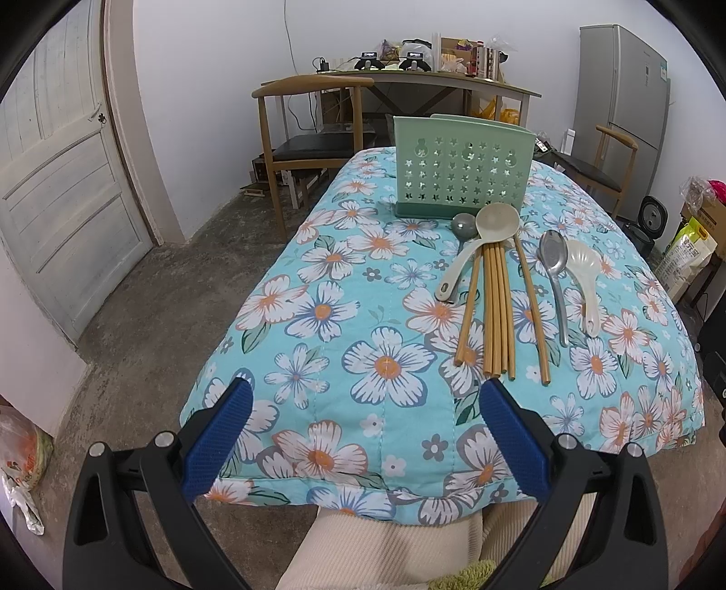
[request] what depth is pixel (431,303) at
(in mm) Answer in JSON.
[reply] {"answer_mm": 253}
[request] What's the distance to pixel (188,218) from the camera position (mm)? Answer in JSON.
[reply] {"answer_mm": 1272}
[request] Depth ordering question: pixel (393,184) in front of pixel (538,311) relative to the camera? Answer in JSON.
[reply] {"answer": false}
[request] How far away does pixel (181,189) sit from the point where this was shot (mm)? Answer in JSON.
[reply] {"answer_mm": 1164}
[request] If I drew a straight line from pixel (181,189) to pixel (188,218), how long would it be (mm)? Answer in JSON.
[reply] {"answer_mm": 172}
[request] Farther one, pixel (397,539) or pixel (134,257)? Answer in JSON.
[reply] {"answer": "pixel (134,257)"}
